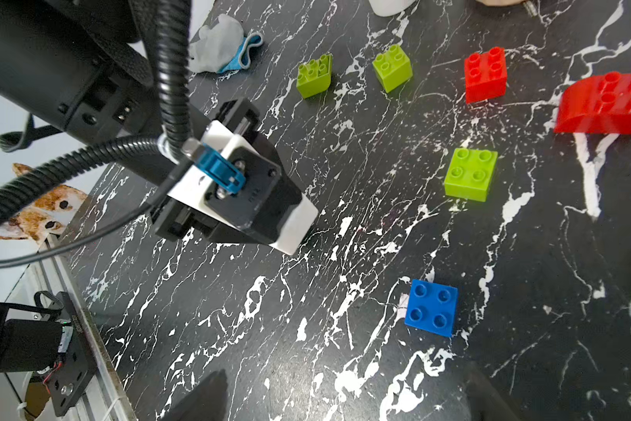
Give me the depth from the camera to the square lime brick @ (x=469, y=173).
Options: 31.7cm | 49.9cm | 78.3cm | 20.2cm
20.2cm
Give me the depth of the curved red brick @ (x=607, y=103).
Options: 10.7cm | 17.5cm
17.5cm
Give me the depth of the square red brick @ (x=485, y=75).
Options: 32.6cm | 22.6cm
22.6cm
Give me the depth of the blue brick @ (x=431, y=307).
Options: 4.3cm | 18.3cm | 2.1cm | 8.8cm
18.3cm
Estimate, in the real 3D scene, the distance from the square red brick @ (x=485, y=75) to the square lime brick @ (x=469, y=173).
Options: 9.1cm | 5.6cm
9.1cm
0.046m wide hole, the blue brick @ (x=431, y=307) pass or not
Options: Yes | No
Yes
